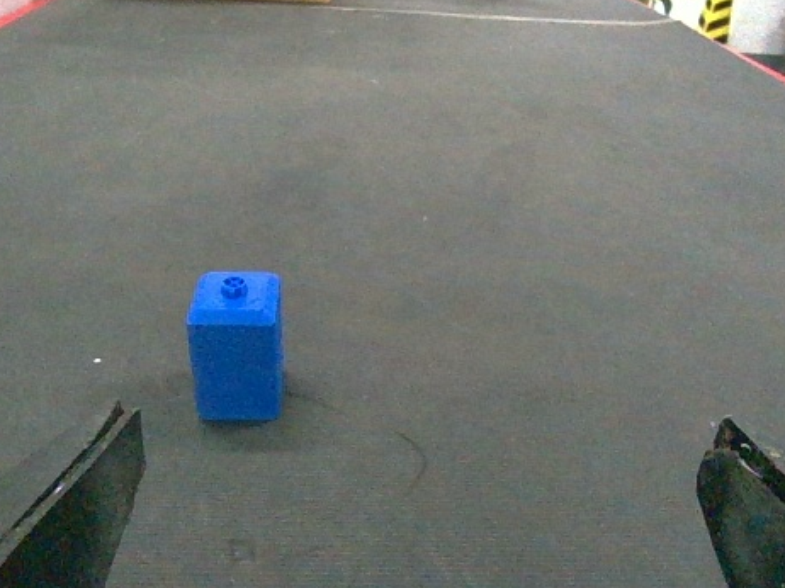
(1) What's the distance to the blue container near <233, 315> from the camera position (mm)? Answer in a sentence.
Solution: The depth of the blue container near <233, 315> is 352 mm.
(2) Can you estimate how wide the blue container near <233, 315> actually is (mm)? Answer in a sentence.
Solution: Width-wise, the blue container near <233, 315> comes in at 47 mm.
(3) real length of the blue container near <233, 315> (mm)? Answer in a sentence.
Solution: At full length, the blue container near <233, 315> measures close to 83 mm.
